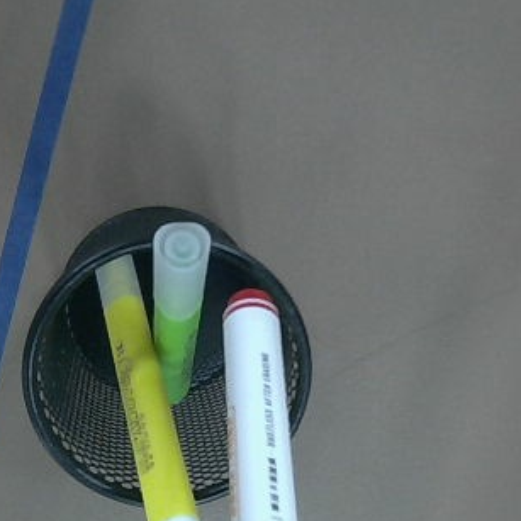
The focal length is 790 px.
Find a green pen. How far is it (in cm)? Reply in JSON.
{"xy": [182, 245], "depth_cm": 21.5}
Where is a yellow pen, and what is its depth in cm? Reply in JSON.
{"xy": [151, 431], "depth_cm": 22.9}
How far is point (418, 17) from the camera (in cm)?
30.9
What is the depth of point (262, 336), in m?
0.202
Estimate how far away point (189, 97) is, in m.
0.308
